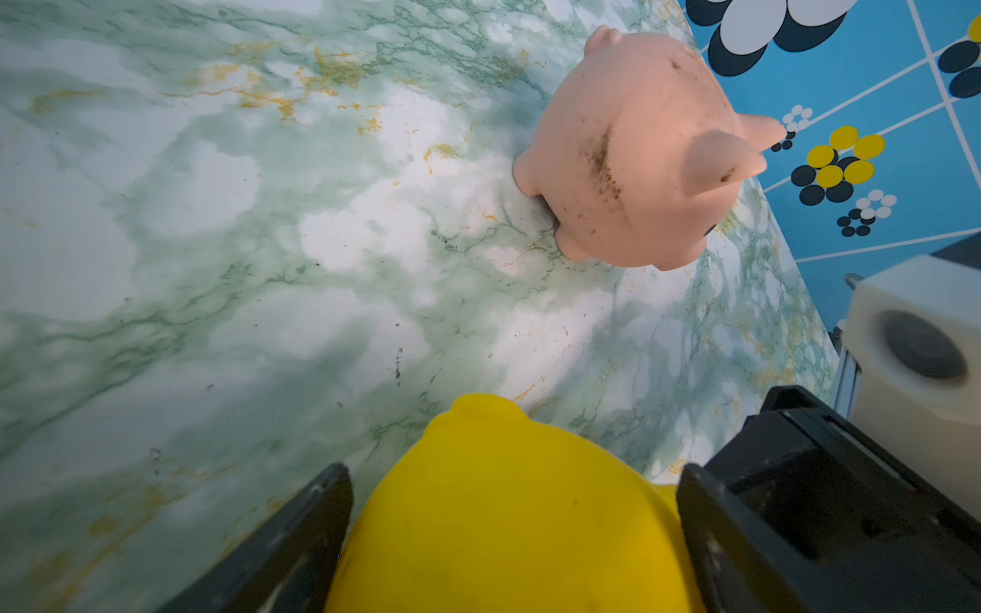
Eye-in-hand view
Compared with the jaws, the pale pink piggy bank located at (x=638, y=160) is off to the right.
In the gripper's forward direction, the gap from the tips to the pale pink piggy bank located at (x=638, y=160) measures 99 mm.
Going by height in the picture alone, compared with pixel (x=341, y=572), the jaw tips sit higher.
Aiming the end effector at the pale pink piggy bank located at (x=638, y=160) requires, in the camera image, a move up.
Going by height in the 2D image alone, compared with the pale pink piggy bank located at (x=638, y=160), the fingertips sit lower.
